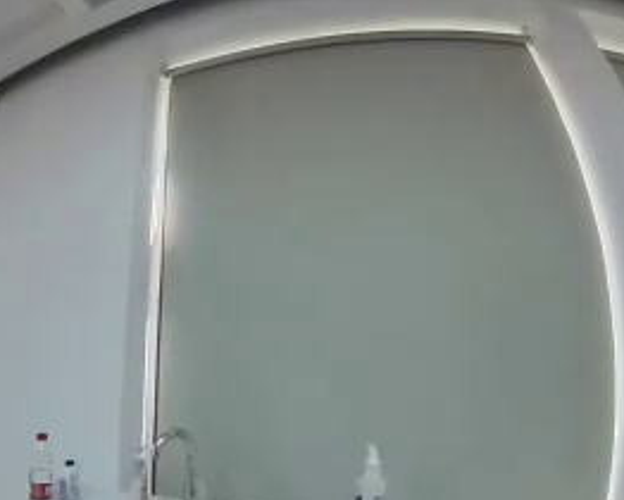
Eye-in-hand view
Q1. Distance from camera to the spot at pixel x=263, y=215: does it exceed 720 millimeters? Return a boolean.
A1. True

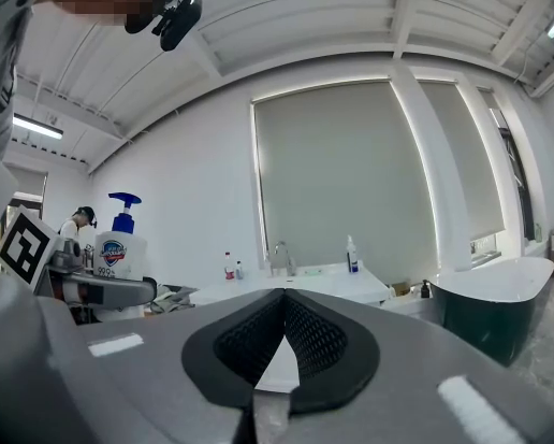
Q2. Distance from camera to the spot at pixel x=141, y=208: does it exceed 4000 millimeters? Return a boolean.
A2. False

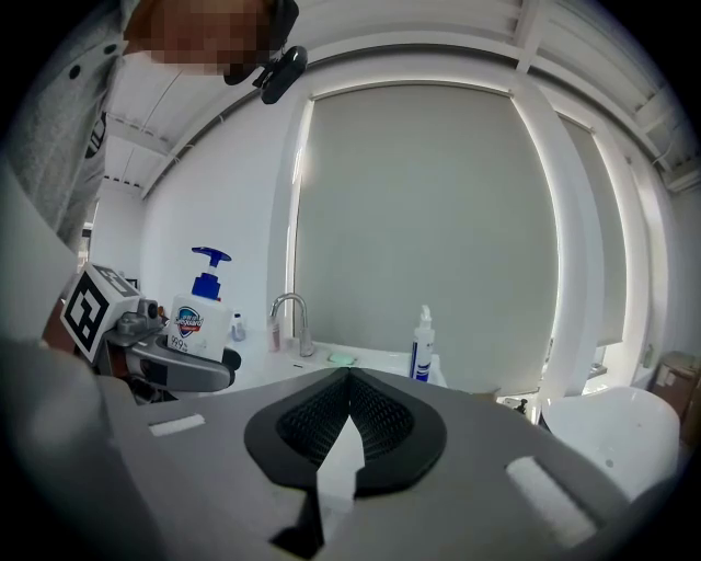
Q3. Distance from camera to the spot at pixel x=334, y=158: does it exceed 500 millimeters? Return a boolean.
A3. True

